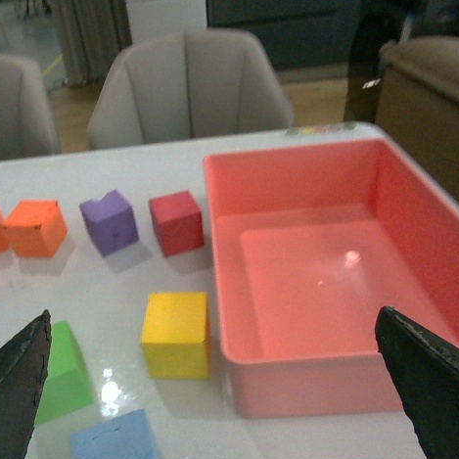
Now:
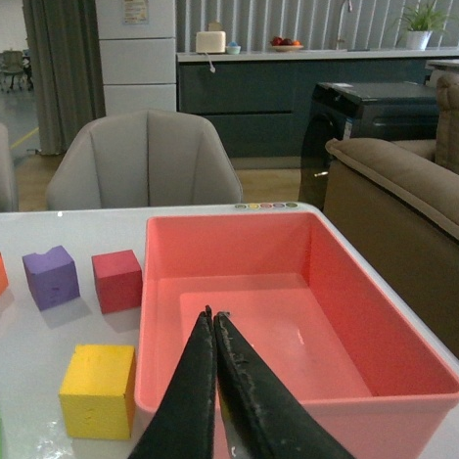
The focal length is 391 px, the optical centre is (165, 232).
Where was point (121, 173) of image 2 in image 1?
[161, 104]
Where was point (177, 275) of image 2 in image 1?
[235, 213]
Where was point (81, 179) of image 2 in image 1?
[121, 114]
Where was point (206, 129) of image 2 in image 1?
[249, 47]
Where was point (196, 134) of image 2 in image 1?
[239, 54]
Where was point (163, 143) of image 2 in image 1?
[204, 67]
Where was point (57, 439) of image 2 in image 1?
[140, 380]
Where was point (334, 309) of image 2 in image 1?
[406, 243]
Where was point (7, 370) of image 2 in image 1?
[82, 316]
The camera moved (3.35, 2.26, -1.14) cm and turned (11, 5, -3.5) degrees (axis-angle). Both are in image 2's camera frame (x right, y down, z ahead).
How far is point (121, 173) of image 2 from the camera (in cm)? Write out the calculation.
Match in image 1: (161, 104)
Lens distortion: small
Corrected for the turn = (161, 104) rotated by (-11, -5, 3.5) degrees = (133, 182)
Parallax in x = 133 - 121 = 12 px
Pixels from centre = 133 - 165 = -32 px
Depth = (focal length * move right - pixels from centre * move ahead) / parallax = (391 * 3.35 - (-32) * (-1.14)) / 12 = (1309.85 - 36.48) / 12 = 1273.37 / 12 = 106.1 cm
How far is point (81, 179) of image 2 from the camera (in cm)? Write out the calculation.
Match in image 1: (121, 114)
Lens distortion: small
Corrected for the turn = (121, 114) rotated by (-11, -5, 3.5) degrees = (93, 188)
Parallax in x = 93 - 81 = 12 px
Pixels from centre = 93 - 165 = -72 px
Depth = (focal length * move right - pixels from centre * move ahead) / parallax = (391 * 3.35 - (-72) * (-1.14)) / 12 = (1309.85 - 82.08) / 12 = 1227.77 / 12 = 102.3 cm
